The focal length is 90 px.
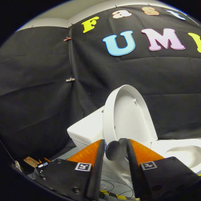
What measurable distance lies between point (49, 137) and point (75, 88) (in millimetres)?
730

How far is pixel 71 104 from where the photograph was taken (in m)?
1.008

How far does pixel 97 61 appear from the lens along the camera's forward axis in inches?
32.50

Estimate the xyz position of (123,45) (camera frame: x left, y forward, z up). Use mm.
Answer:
(-185, 663, 565)

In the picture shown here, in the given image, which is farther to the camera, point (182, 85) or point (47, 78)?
point (47, 78)

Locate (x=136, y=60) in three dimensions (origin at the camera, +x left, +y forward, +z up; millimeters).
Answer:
(-282, 652, 382)

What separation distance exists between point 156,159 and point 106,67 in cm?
84.9

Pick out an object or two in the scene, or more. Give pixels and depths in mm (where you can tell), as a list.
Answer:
- dim black cloth wall (32, 92)
- white toilet bowl (190, 155)
- dark round knob (113, 149)
- raised white plastic toilet lid (126, 114)
- white ceramic tank (86, 129): 228 mm

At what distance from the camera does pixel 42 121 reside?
0.779 meters

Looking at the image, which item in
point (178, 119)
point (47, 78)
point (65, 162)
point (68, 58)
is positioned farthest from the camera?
point (68, 58)

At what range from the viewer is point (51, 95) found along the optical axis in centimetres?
84.2

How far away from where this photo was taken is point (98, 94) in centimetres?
94.2

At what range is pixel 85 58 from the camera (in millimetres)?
892

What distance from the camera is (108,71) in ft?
2.623

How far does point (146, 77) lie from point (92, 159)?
74.6 centimetres

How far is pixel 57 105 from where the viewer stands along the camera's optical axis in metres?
0.890

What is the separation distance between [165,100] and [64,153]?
1.495 metres

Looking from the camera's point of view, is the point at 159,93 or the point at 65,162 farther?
the point at 159,93
